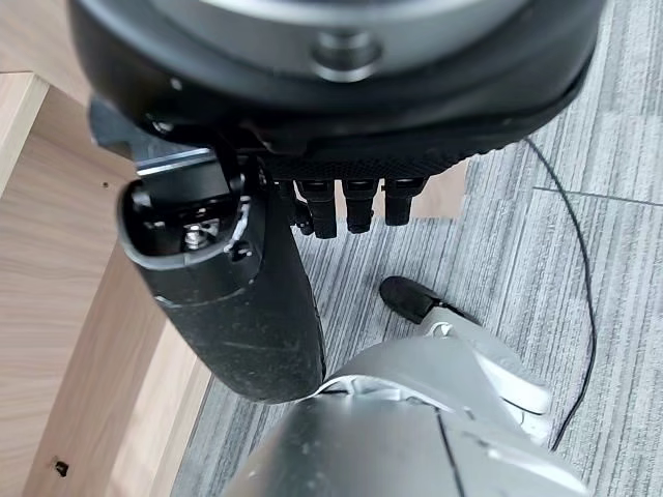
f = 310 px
Depth of the spot at pixel (405, 465) from the viewer? Answer in cm. Number only. Answer: 9.5
Depth difference? the spot at pixel (316, 443) vs. the spot at pixel (135, 122). Answer in cm. Number only. Answer: 5.2
Please determine how far apart the spot at pixel (486, 180) and the spot at pixel (405, 465) are. Answer in cm. Number only. Answer: 56.3
The spot at pixel (76, 177): less than 30 cm from camera? True or false? Answer: False.
From where the camera sits, does the spot at pixel (620, 355) lie nearer than the spot at pixel (528, 483)? True or false? Answer: False.
In this image, is the spot at pixel (486, 180) over 30 cm away from the camera? True or false? Answer: True.
Based on this photo, what's the distance between the spot at pixel (316, 443) and the spot at pixel (620, 355)? Answer in cm. Number only. Answer: 55.9
